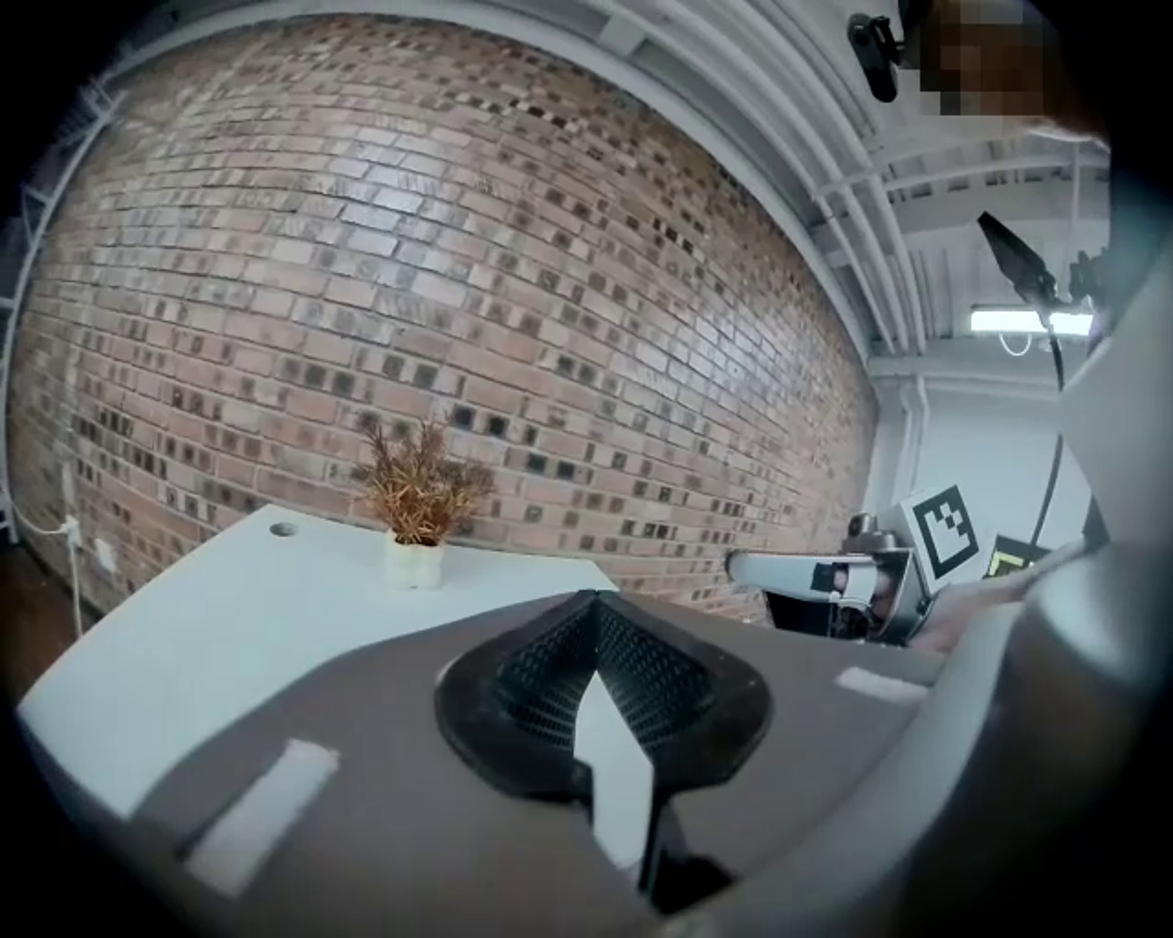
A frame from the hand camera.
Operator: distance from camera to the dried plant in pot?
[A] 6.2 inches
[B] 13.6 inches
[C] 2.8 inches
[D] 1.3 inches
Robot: B
